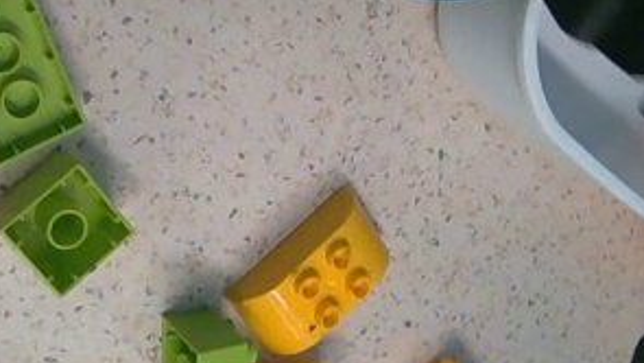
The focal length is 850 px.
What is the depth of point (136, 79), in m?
0.292
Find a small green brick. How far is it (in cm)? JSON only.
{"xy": [206, 359], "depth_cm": 28.4}
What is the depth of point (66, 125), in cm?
27.0
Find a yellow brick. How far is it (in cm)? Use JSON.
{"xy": [326, 267], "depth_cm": 31.5}
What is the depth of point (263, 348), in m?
0.331
